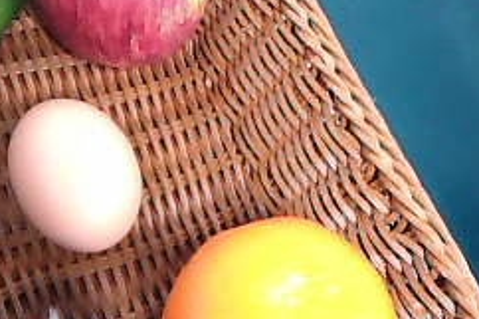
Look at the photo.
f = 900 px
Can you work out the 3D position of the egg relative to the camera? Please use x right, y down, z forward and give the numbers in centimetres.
[-6.7, 1.0, 30.3]
